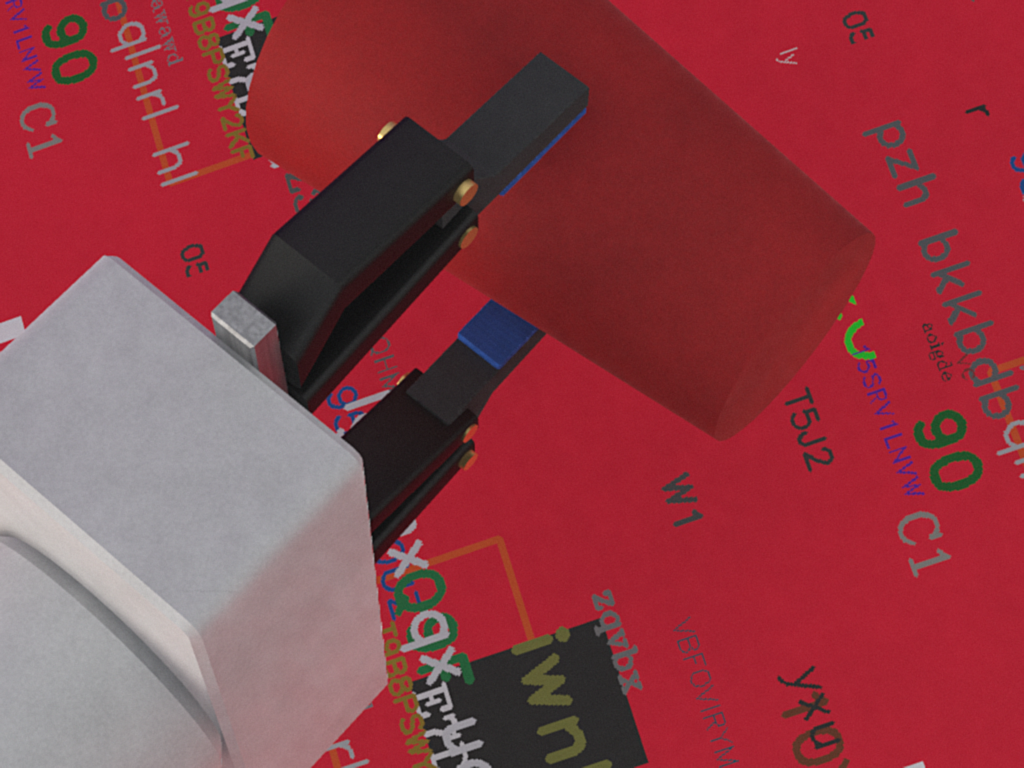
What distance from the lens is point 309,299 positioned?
370 mm

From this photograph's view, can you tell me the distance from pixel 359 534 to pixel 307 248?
0.05m

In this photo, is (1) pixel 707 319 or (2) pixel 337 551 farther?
(1) pixel 707 319

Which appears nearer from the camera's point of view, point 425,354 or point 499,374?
point 499,374

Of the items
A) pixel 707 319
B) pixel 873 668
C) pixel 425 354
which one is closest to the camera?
pixel 707 319

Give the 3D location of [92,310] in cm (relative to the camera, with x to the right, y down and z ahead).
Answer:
(-6.8, -1.2, 37.1)

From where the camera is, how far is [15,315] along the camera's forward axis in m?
0.58

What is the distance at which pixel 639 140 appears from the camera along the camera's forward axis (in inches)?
16.60

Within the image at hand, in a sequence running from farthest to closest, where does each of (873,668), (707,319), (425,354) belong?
(425,354) → (873,668) → (707,319)

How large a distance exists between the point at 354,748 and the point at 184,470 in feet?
0.65

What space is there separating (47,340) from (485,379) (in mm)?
125

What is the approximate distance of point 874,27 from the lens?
570mm

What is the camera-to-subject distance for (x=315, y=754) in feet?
1.49

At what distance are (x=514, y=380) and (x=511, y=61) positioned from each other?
0.15 meters

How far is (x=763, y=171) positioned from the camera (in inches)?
16.73

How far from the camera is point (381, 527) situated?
478mm

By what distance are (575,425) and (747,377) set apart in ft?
0.45

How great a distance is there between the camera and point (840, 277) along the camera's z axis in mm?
434

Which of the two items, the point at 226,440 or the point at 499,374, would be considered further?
the point at 499,374

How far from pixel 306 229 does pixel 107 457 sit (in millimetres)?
49

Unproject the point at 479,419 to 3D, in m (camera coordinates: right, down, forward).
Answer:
(-0.008, 0.009, 0.560)

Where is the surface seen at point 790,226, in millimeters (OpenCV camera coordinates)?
(51, -29, 419)

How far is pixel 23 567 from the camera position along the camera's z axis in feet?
1.27
